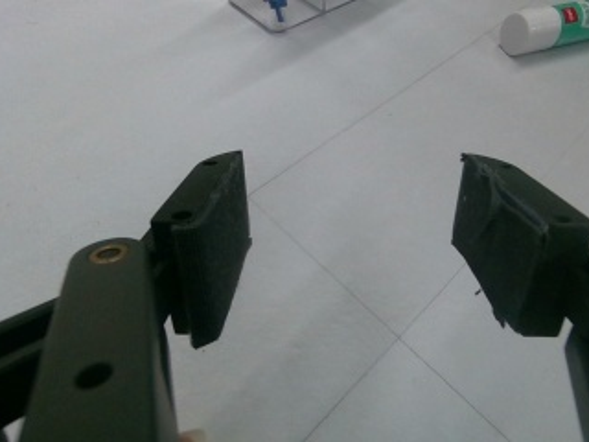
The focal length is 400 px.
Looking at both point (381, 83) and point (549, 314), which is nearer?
point (549, 314)

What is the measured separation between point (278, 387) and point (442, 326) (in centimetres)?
6.7

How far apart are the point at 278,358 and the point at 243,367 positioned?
13 mm

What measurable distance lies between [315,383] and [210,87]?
17.3cm

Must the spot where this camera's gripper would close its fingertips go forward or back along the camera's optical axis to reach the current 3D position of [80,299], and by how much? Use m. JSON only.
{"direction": "back", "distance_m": 0.039}

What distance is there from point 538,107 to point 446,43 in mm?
76

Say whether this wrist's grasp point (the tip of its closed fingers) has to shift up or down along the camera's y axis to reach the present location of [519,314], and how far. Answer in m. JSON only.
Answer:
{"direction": "down", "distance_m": 0.025}

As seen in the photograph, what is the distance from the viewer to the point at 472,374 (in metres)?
0.143

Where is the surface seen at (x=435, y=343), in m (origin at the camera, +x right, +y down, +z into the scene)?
(0.054, 0.047, 0.150)

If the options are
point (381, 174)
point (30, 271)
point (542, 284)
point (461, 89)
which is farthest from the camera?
point (461, 89)

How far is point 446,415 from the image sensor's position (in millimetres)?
136

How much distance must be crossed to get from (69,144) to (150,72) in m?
0.065

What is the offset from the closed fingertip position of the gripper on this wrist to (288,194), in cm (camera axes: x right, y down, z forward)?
(-1.6, -0.8, 8.5)

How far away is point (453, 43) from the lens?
25.9 cm

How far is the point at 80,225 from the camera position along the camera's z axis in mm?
183

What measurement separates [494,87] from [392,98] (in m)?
0.065

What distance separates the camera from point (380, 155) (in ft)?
0.669

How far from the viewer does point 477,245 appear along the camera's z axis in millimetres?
100

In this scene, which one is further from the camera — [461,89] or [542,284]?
[461,89]

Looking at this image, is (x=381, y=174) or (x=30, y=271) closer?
(x=30, y=271)

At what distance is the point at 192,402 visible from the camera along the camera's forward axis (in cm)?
14.2

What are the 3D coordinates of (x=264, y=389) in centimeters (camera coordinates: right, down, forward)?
(-1.1, 6.0, 14.3)

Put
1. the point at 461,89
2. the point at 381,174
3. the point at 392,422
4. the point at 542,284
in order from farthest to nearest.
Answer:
the point at 461,89, the point at 381,174, the point at 392,422, the point at 542,284

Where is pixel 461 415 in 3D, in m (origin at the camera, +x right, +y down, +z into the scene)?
(0.059, 0.069, 0.136)

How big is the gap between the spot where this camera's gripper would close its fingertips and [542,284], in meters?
0.051

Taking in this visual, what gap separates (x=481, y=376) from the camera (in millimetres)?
143

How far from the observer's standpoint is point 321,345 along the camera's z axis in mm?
152
